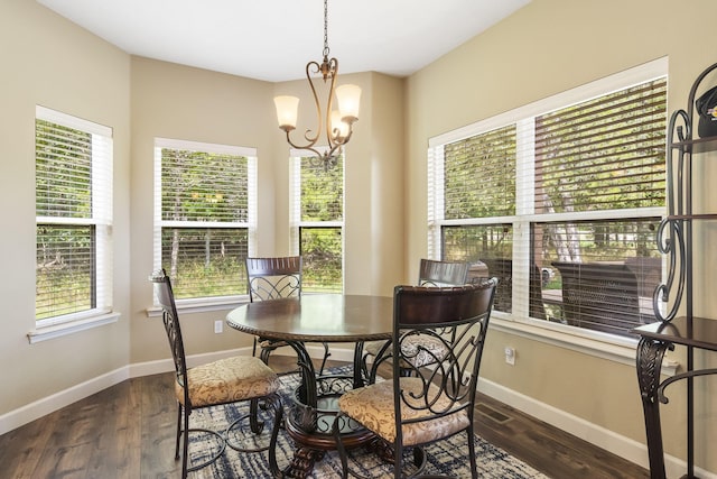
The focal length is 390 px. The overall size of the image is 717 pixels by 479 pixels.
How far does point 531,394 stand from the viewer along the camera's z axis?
107 inches

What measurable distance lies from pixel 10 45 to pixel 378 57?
2668 mm

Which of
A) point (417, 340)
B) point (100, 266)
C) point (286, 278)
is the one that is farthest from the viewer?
point (286, 278)

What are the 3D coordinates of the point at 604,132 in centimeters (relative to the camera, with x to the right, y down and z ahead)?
(146, -63, 233)

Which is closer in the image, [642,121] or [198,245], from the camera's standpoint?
[642,121]

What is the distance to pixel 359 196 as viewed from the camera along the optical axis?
3891mm

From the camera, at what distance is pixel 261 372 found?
2.10m

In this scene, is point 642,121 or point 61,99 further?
point 61,99

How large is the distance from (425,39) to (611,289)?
2.34 m

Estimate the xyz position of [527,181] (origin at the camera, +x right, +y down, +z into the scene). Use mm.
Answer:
(1197, -414, 2791)

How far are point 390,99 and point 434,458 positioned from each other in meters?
3.18

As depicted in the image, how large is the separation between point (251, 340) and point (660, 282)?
342cm

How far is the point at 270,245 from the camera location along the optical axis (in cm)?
409

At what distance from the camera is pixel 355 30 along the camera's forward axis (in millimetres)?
3078

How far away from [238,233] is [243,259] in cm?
27

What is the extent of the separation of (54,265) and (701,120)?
4081 mm

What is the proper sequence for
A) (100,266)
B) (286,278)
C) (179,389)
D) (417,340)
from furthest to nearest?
(286,278) > (100,266) > (417,340) > (179,389)

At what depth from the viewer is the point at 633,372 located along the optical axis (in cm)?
213

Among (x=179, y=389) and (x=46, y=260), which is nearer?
(x=179, y=389)

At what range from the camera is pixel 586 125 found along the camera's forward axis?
242 centimetres

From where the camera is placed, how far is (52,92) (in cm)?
282

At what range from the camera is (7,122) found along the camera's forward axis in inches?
99.5

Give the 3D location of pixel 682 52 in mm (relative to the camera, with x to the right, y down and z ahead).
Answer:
(1611, -929, 1952)
